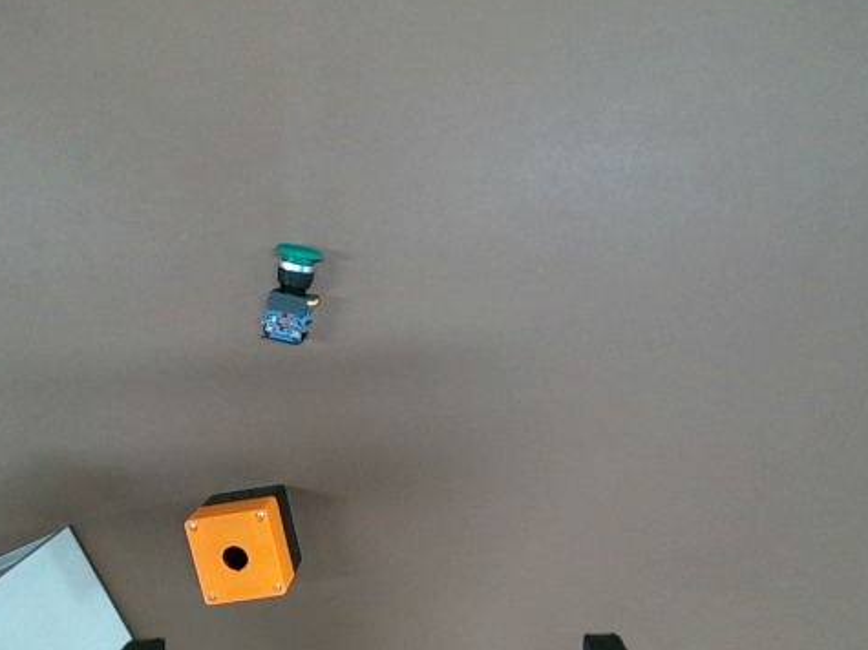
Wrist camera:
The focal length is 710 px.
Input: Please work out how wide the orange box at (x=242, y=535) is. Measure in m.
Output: about 0.087 m
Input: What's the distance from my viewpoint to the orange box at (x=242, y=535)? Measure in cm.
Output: about 58.8 cm
